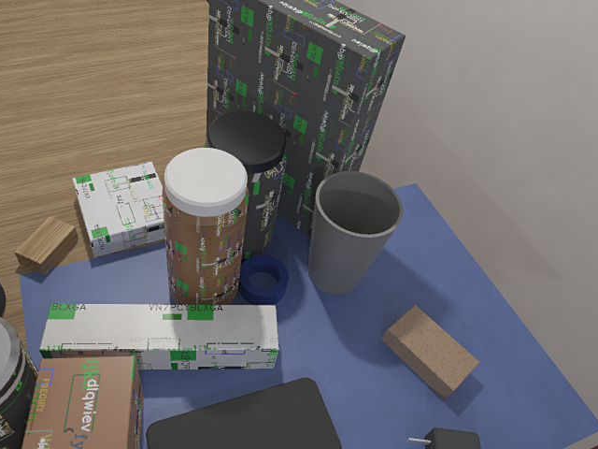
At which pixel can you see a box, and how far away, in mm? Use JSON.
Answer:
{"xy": [302, 83], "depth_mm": 430}

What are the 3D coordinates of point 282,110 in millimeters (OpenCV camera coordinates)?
(-15, -105, 463)

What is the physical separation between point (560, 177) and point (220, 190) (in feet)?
1.829

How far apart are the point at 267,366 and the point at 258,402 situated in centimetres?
3.4

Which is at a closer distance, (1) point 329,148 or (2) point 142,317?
(2) point 142,317

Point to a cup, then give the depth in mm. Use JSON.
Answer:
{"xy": [354, 213], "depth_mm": 496}

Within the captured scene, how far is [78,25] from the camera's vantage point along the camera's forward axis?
739 mm

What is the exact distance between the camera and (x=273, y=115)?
1.557 feet

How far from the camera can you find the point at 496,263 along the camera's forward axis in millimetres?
874

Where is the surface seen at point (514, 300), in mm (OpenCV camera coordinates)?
(358, 127, 860)

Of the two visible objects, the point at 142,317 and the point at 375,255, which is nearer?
the point at 142,317

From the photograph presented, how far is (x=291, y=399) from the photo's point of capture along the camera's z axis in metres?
0.420

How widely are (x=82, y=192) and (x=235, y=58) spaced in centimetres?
20.5

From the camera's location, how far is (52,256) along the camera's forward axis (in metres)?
0.464

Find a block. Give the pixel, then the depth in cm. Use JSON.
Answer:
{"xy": [47, 245], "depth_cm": 46.3}

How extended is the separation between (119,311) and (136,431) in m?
0.098

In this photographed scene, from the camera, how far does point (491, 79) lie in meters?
0.784

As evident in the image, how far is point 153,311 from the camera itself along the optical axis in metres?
0.417

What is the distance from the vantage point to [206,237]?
14.71 inches

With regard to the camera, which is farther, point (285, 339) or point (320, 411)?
point (285, 339)
